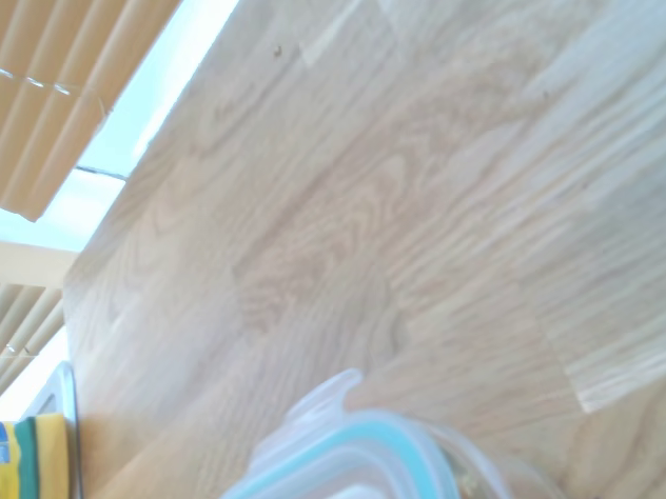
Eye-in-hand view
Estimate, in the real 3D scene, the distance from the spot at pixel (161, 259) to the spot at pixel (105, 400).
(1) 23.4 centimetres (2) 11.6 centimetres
2
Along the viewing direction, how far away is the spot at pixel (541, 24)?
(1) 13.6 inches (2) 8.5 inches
2
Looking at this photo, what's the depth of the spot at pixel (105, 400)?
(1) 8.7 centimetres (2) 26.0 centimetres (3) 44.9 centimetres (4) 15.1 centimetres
3
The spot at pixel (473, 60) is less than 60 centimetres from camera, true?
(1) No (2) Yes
2
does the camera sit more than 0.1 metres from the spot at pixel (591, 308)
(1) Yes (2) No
1
